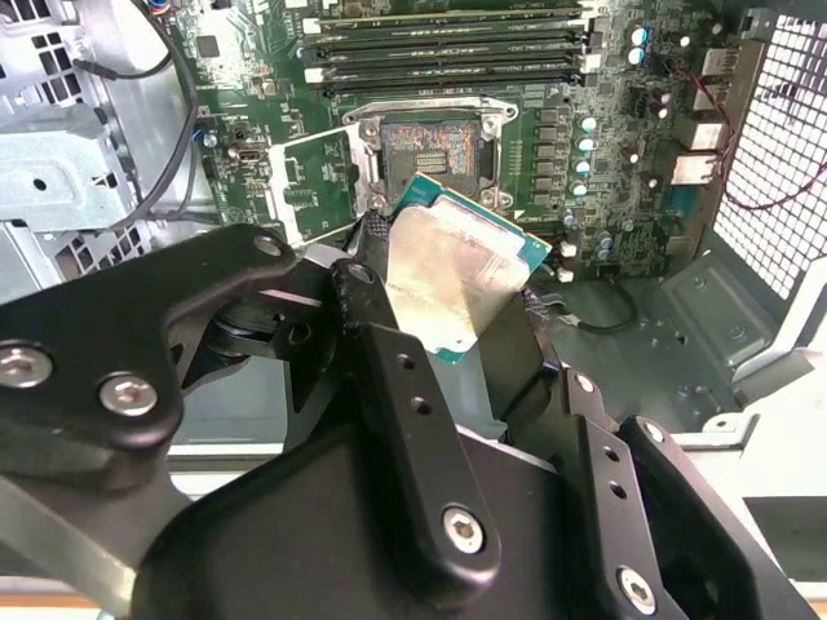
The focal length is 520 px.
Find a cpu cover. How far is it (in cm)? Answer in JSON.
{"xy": [306, 184], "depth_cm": 32.7}
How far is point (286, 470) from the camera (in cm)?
6.6
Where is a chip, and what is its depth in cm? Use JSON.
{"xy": [446, 257], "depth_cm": 14.3}
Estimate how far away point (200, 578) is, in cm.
5.0
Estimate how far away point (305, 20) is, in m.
0.26
